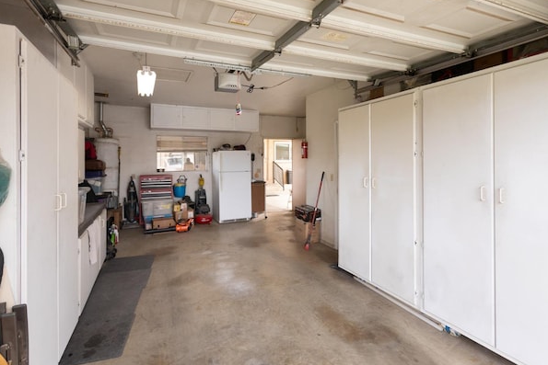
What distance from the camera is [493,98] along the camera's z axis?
2.05 metres

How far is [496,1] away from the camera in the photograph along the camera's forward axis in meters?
1.72

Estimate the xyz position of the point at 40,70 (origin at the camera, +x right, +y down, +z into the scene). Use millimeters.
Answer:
(-1319, -635, 1626)

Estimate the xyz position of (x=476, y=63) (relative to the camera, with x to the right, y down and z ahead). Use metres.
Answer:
(1.94, -1.14, 2.68)

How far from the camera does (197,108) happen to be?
6.68 meters

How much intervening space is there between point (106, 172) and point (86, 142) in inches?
39.3

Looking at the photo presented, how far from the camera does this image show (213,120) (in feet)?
22.4

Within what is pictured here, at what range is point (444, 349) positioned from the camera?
2.28 m

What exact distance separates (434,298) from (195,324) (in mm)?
2191

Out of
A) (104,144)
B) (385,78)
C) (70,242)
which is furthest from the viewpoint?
(104,144)

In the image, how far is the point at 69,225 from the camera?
2242 mm

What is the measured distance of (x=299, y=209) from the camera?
5.41m

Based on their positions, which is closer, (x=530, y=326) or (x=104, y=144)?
(x=530, y=326)

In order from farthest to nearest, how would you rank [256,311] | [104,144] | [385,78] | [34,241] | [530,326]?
[104,144], [385,78], [256,311], [530,326], [34,241]

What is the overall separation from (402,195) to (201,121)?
16.8 ft

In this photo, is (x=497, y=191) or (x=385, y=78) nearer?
(x=497, y=191)

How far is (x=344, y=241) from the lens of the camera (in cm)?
370

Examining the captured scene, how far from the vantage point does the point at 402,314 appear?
9.15 ft

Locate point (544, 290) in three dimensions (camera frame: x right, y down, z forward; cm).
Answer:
(175, 70, 182)

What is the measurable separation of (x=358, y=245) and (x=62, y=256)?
9.50 feet

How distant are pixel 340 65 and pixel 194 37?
1708 millimetres

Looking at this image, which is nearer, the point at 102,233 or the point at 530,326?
the point at 530,326

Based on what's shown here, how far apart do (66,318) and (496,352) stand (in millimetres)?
3209
